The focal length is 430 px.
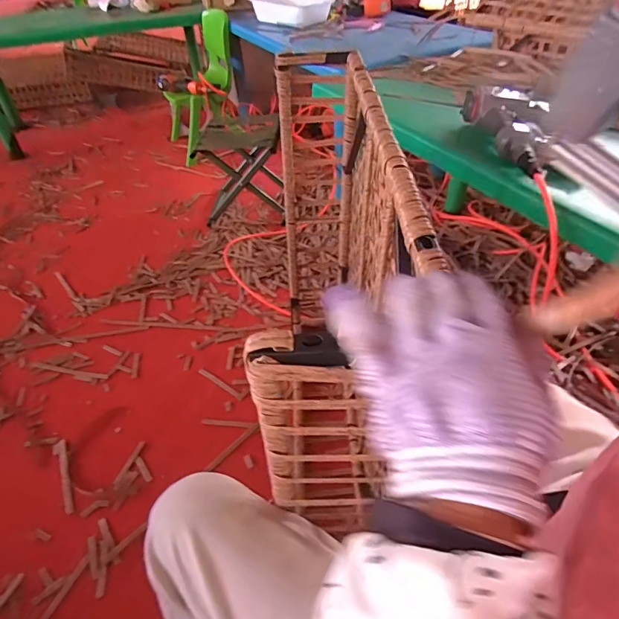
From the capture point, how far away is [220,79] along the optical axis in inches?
76.73

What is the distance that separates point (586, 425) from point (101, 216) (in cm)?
166.3

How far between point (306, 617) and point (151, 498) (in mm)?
588

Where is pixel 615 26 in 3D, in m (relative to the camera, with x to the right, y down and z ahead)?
(0.208, -0.192, 0.288)

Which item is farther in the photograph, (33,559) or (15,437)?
(15,437)

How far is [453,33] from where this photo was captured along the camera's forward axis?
4.295 ft

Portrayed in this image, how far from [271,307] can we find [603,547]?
3.298ft

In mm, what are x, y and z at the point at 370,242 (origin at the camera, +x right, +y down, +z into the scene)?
(92, -101, 638)

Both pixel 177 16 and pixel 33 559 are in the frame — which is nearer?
pixel 33 559

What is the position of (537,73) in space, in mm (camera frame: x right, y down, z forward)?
(571, -591, 1063)

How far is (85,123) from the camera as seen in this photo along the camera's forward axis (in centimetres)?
232.2

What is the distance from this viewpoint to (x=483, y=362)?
197 millimetres

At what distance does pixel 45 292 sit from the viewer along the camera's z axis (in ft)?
4.14

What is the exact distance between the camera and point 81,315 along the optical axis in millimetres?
1186

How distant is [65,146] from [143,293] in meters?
1.43

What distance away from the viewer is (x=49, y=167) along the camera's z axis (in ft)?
6.57

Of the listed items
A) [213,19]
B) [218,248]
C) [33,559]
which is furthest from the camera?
[213,19]

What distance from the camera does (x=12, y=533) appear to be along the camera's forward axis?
2.575ft

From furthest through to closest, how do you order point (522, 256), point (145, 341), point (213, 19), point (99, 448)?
point (213, 19) > point (522, 256) > point (145, 341) > point (99, 448)

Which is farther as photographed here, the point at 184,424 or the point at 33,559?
the point at 184,424

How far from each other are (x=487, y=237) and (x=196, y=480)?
1232 mm

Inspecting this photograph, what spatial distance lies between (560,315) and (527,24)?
2.415ft

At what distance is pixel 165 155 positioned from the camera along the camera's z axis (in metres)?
1.95
